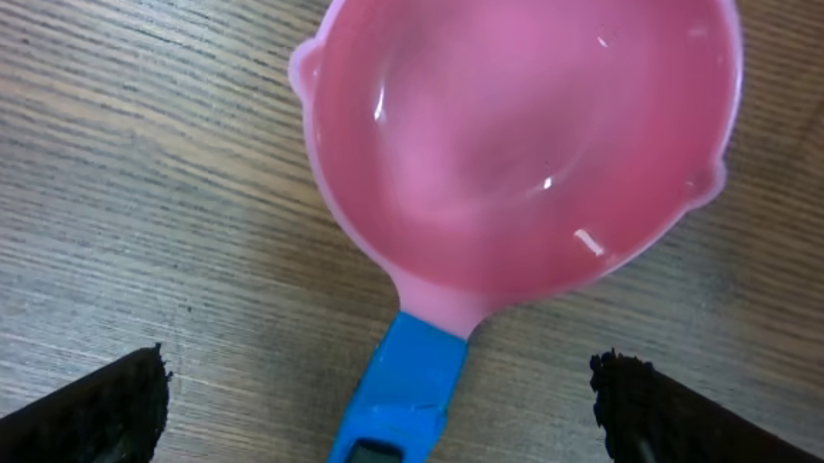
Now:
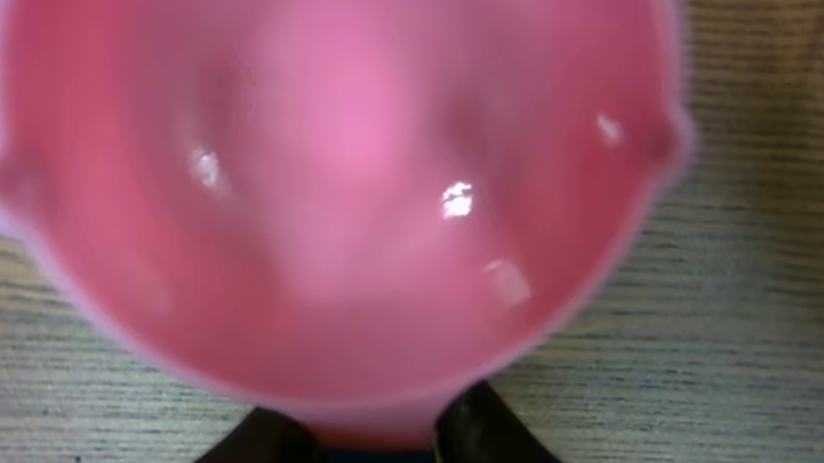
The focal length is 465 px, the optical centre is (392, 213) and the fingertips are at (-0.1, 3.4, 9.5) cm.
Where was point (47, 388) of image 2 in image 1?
[182, 247]
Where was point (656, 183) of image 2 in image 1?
[692, 204]
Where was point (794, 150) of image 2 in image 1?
[781, 195]
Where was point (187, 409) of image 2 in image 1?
[285, 289]
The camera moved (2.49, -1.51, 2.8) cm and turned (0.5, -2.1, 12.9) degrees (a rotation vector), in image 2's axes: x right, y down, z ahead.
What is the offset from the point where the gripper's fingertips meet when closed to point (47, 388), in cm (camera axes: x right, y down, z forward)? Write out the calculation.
In image 1: (182, 247)
Lens distortion: small
With the camera's turn undone = (182, 247) rotated by (-0.5, 2.1, -12.9) degrees = (215, 294)
Parallax in x = 215 − 47 = 168 px
Pixels from centre = 215 − 392 = -177 px
Depth = (focal length × move right − pixels from centre × move ahead) / parallax = (465 × 2.49 − (-177) × 2.8) / 168 = (1157.85 − (-495.6)) / 168 = 1653.45 / 168 = 9.8 cm
Right of the camera = (x − centre x) × depth / focal length = (47 − 392) × 9.8 / 465 = -7.3 cm
Down from the camera = (y − centre y) × depth / focal length = (388 − 213) × 9.8 / 465 = 3.7 cm
From the fingertips = (right, down, depth) − fingertips = (-7.3, 3.7, 9.8) − (-0.1, 3.4, 9.5) = (-7.2, 0.3, 0.3) cm
Is that point where the fingertips would close? no
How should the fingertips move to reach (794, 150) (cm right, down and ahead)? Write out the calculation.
In image 1: (781, 195)
Lens distortion: small
With the camera's turn undone = (781, 195) rotated by (-0.5, 2.1, -12.9) degrees = (796, 108)
Parallax in y = 108 − 150 = -42 px
Pixels from centre = 108 − 213 = -105 px
Depth = (focal length × move down − pixels from centre × move ahead) / parallax = (465 × (-1.51) − (-105) × 2.8) / (-42) = (-702.15 − (-294)) / (-42) = -408.15 / (-42) = 9.7 cm
Right of the camera = (x − centre x) × depth / focal length = (794 − 392) × 9.7 / 465 = 8.4 cm
Down from the camera = (y − centre y) × depth / focal length = (150 − 213) × 9.7 / 465 = -1.3 cm
From the fingertips = (right, down, depth) − fingertips = (8.4, -1.3, 9.7) − (-0.1, 3.4, 9.5) = (8.5, -4.7, 0.2) cm
Is that point where the fingertips would close? no
